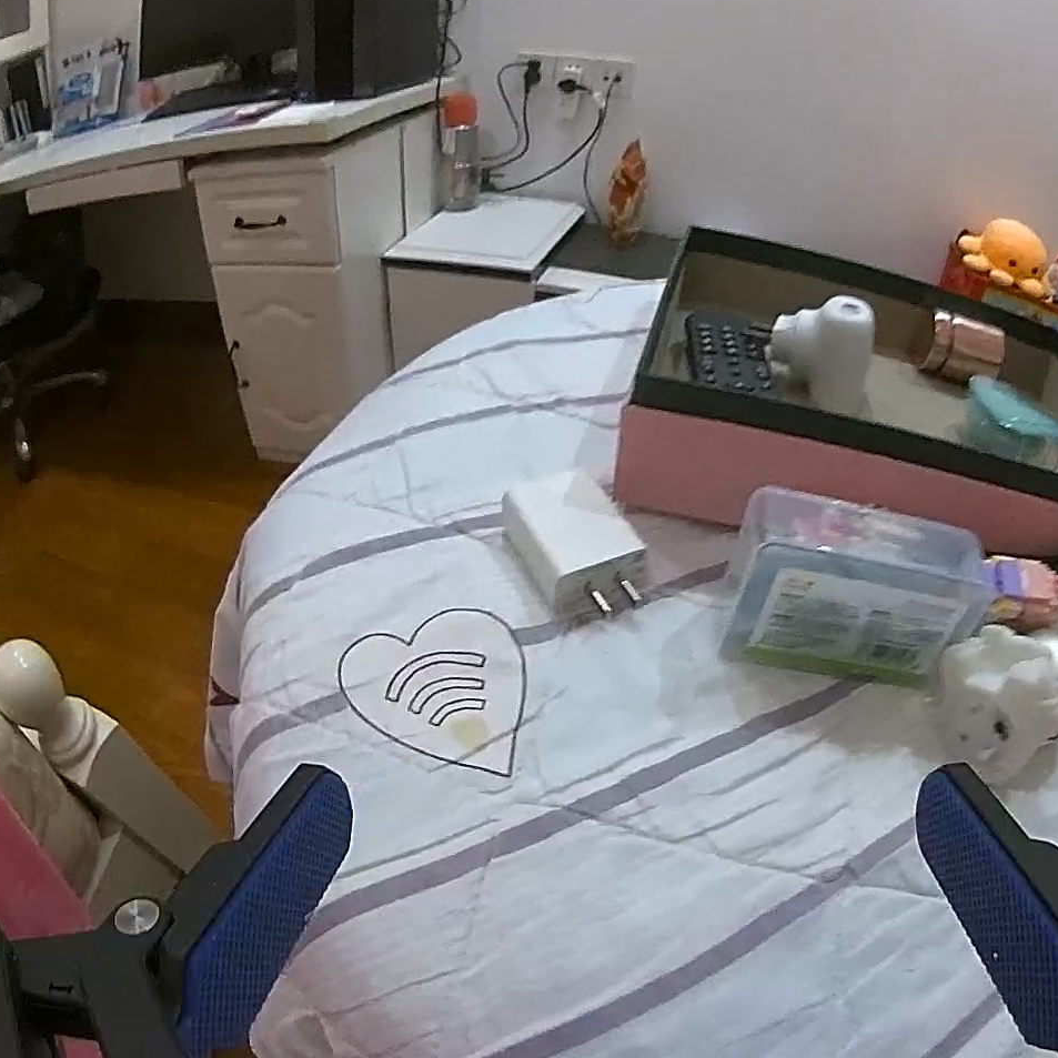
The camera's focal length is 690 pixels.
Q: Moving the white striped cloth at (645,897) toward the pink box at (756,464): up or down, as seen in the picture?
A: Up.
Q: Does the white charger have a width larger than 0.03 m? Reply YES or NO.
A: YES.
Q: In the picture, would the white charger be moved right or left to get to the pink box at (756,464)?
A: Right.
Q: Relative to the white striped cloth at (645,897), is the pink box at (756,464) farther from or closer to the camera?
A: Farther.
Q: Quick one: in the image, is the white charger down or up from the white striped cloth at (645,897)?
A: Up.
